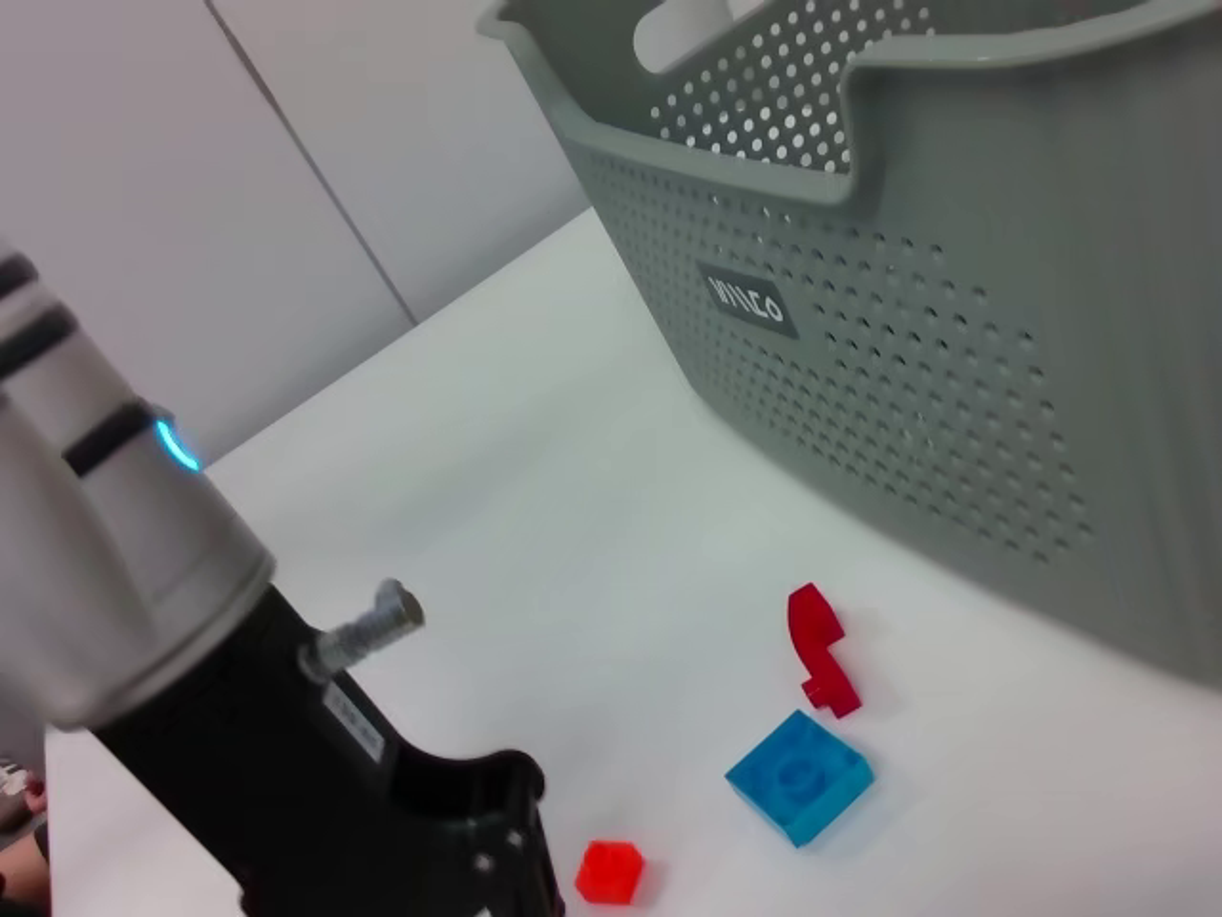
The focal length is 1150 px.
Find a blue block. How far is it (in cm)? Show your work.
Location: (799, 774)
Endpoints: (761, 815), (837, 740)
Size in the image = √((837 - 761)² + (815 - 740)²) = 107 px
Actual size ≈ 3.2 cm
Depth = focal length · actual size / size in the image = 1150 · 3.2 / 107 = 34.4 cm
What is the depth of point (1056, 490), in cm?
29.9
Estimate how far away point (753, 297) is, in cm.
37.6
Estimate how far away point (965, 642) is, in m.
0.367
